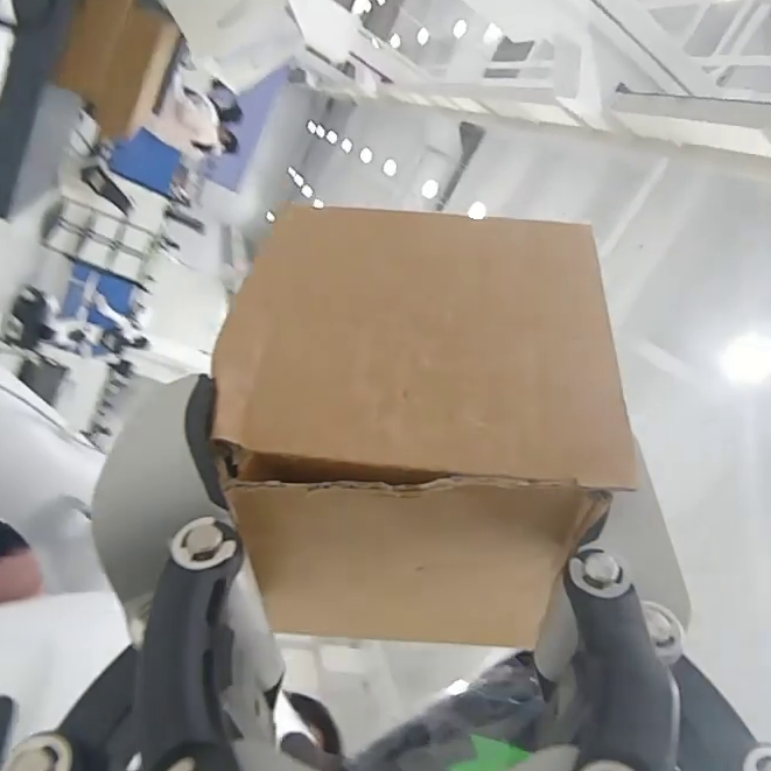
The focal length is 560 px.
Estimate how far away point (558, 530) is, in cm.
9.9
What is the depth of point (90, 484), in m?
0.450
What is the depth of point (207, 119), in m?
4.353
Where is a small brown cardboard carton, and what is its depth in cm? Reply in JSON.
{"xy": [425, 426], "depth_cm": 9.6}
